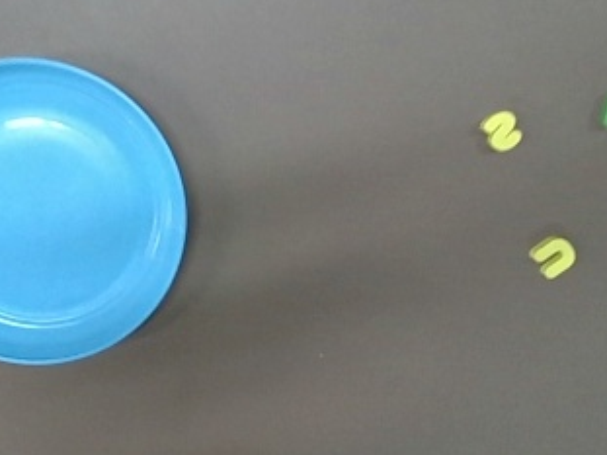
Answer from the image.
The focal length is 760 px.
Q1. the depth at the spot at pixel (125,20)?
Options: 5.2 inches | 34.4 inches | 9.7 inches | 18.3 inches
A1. 18.3 inches

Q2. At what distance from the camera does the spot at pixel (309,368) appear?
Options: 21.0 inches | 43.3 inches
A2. 21.0 inches

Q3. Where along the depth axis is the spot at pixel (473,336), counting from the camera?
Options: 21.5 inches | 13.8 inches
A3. 21.5 inches

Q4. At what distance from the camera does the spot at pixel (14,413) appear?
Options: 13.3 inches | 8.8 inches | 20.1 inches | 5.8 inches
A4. 20.1 inches

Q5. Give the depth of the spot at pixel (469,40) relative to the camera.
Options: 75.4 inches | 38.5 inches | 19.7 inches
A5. 19.7 inches

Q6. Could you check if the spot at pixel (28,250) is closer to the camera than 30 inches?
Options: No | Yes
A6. Yes

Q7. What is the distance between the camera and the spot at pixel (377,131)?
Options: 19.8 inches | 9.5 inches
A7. 19.8 inches

